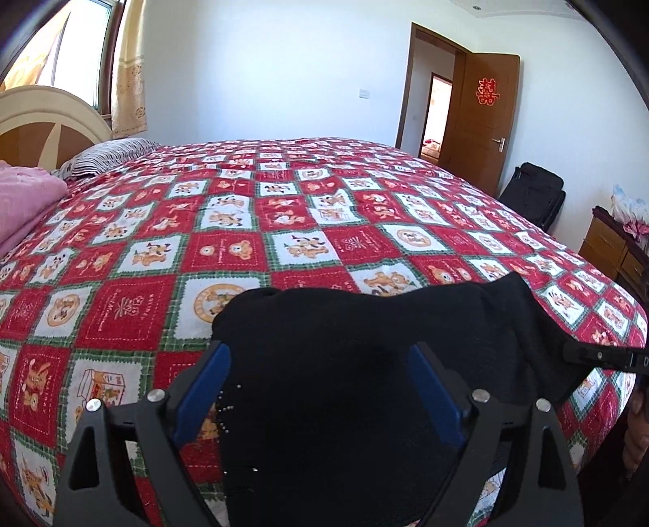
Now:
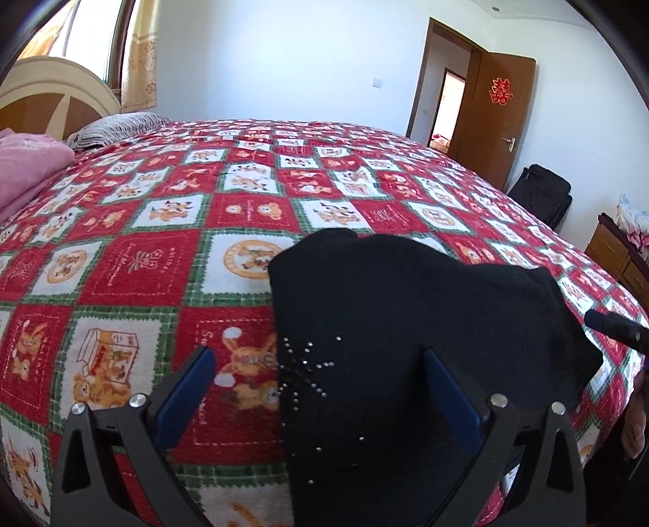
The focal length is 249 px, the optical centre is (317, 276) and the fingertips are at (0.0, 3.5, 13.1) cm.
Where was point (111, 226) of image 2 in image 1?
[100, 270]
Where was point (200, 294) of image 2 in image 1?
[173, 340]
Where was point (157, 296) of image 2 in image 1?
[138, 341]
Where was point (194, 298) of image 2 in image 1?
[168, 343]
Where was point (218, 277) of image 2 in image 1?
[188, 323]
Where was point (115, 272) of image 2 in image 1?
[104, 318]
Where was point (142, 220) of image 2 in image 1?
[127, 265]
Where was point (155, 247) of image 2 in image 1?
[136, 294]
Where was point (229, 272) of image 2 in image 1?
[198, 318]
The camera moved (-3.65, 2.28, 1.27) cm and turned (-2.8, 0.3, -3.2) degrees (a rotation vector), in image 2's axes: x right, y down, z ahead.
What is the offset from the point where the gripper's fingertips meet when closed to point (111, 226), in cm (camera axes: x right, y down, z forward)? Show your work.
In image 1: (100, 270)
Lens distortion: too large to triangulate
Depth ~ 20.0 cm
Right of the camera ~ -22.7 cm
Down from the camera ~ -5.5 cm
From the fingertips = (right, down, depth) - fingertips = (-22.7, -5.5, 20.0) - (0.0, 3.5, 13.1) = (-22.7, -9.0, 6.9) cm
If I closed now, would that point be between the fingertips? no
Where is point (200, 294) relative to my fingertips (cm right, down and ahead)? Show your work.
In image 1: (173, 340)
Lens distortion: too large to triangulate
Depth ~ 15.3 cm
Right of the camera ~ -7.8 cm
Down from the camera ~ 1.2 cm
From the fingertips = (right, down, depth) - fingertips = (-7.8, 1.2, 15.3) - (0.0, 3.5, 13.1) = (-7.8, -2.3, 2.2) cm
If I closed now, would that point be between the fingertips? no
